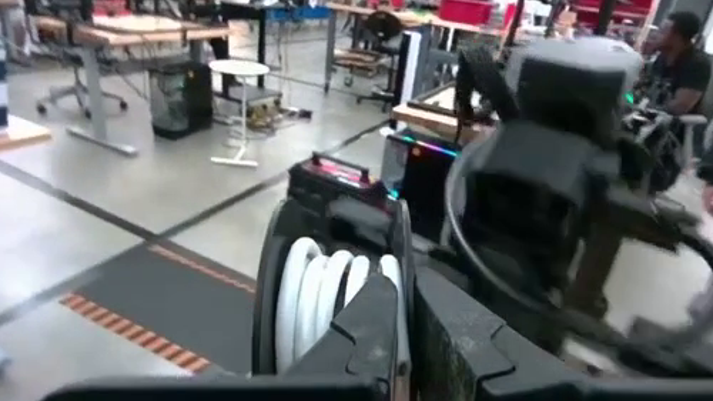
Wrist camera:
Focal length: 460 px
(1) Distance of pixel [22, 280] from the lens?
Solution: About 6.6 ft.
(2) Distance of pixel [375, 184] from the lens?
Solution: About 7.8 ft.
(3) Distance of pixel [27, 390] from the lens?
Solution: About 5.0 ft.
